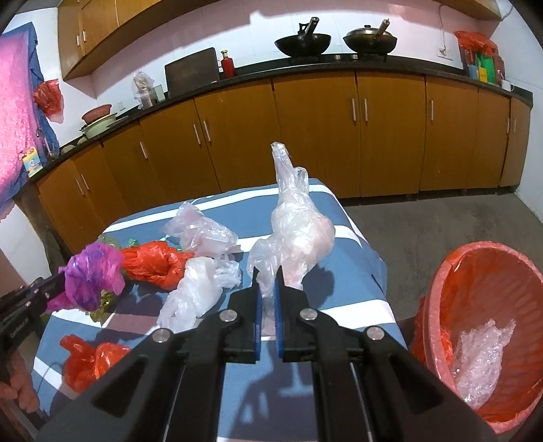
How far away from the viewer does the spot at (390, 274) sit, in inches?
about 30.6 inches

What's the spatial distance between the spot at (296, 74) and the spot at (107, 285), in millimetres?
about 980 millimetres

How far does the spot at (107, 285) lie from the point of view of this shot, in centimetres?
about 15.3 centimetres

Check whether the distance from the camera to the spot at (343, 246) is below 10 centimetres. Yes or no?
no

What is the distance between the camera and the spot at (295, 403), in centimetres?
about 13.2 centimetres

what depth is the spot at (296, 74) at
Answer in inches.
about 30.9 inches

